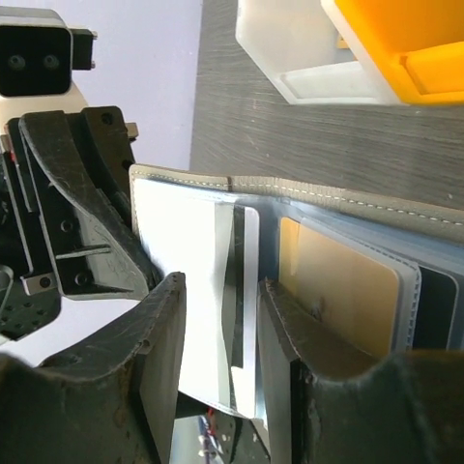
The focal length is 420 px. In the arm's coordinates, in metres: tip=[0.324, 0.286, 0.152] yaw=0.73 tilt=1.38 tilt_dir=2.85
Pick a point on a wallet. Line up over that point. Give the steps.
Wallet: pixel (416, 275)
Where the gripper would land: (225, 280)
Error right in the image ≈ 0.070 m
Error up in the image ≈ 0.000 m
Image right, in the arm's axes = (cos(yaw), sin(yaw)) = (cos(0.73), sin(0.73)) = (0.745, 0.667)
Image up, in the arm's axes = (-sin(yaw), cos(yaw)) = (-0.667, 0.745)
Move = error right * image right + error up * image up = 0.070 * (0.745, 0.667) + 0.000 * (-0.667, 0.745) = (0.052, 0.047) m
Target = tip + move = (0.324, 0.286) + (0.052, 0.047) = (0.376, 0.333) m
Length of the move = sqrt(0.052^2 + 0.047^2) = 0.070 m
Lined up before moving (within 0.02 m)? 0.070 >= 0.02, so no
